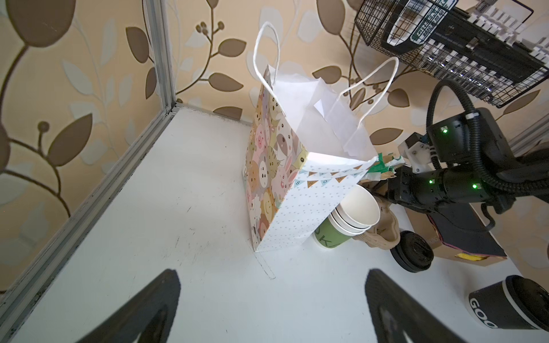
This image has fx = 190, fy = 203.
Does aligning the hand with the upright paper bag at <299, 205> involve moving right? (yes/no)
Yes.
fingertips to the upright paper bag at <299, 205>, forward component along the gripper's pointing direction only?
Roughly 0.181 m.
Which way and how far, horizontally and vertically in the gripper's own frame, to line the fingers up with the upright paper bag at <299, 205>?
Right: 0.042 m; down: 0.088 m.
